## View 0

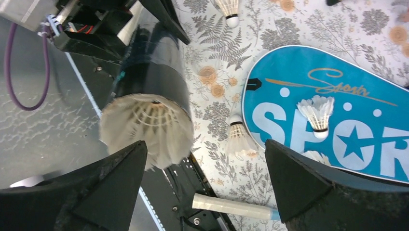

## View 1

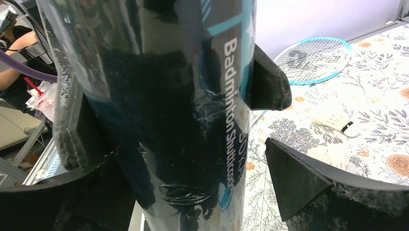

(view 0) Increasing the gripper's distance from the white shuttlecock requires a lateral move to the right.
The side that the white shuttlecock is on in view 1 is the right.
